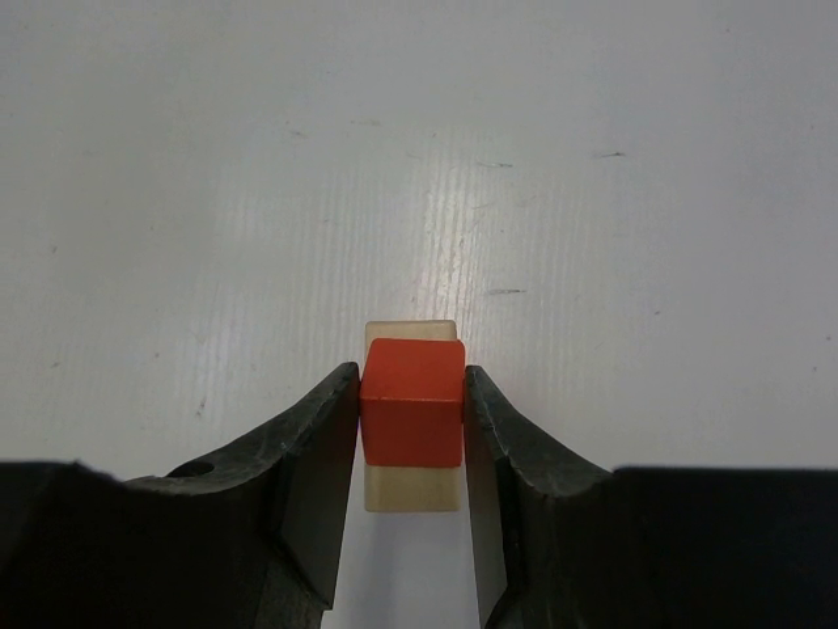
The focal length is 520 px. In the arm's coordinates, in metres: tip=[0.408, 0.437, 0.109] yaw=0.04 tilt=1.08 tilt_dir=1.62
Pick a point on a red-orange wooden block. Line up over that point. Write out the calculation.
Red-orange wooden block: at (411, 383)
Spot straight below the gripper: (410, 376)
Error right in the image ≈ 0.001 m
Error up in the image ≈ -0.002 m
Image right, in the arm's axes = (cos(yaw), sin(yaw)) = (cos(0.04), sin(0.04)) = (0.999, 0.040)
Image up, in the arm's axes = (-sin(yaw), cos(yaw)) = (-0.040, 0.999)
Move = error right × image right + error up × image up = 0.001 × (0.999, 0.040) + (-0.002) × (-0.040, 0.999) = (0.001, -0.002) m
Target = tip + move = (0.408, 0.437) + (0.001, -0.002) = (0.409, 0.435) m
Length of the move = √(0.001² + (-0.002)²) = 0.002 m
Already lined up (within 0.02 m)? 0.002 < 0.02, so yes
